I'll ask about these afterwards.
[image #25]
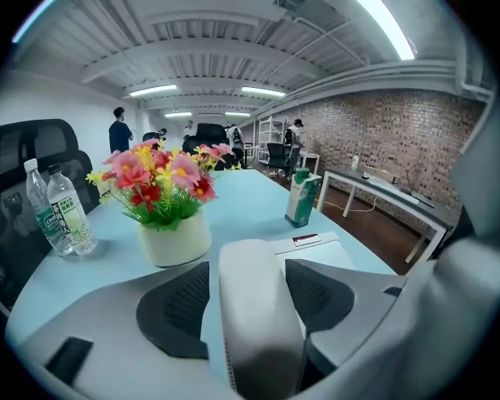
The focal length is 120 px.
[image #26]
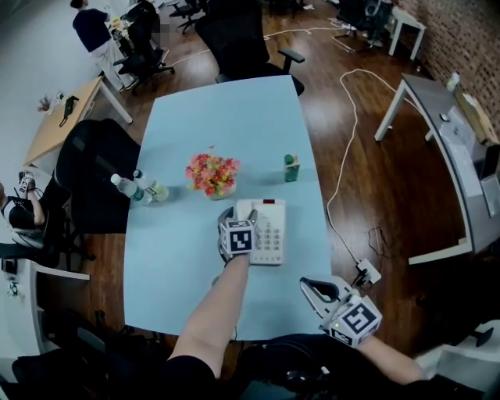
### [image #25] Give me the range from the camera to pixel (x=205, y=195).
142 millimeters.

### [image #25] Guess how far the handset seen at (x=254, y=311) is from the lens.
65 millimeters.

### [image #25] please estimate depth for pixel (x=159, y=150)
110 millimeters.

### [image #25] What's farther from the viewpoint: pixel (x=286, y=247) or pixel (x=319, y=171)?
Pixel (x=319, y=171).

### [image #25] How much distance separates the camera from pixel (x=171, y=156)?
114 millimeters.

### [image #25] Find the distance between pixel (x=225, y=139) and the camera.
1273 millimeters.

